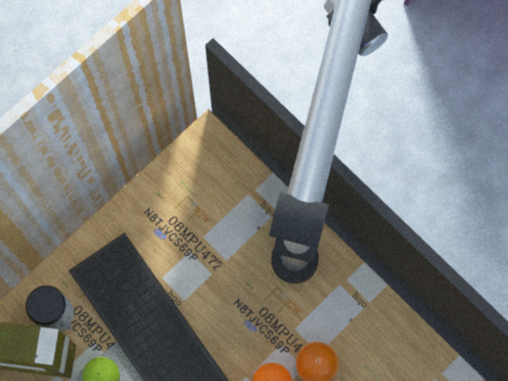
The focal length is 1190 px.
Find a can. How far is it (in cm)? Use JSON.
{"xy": [49, 308], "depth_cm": 217.6}
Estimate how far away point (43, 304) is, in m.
2.178
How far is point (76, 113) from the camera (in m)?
2.022
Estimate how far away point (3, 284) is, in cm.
243.6
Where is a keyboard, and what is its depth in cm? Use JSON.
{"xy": [143, 316], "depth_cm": 226.5}
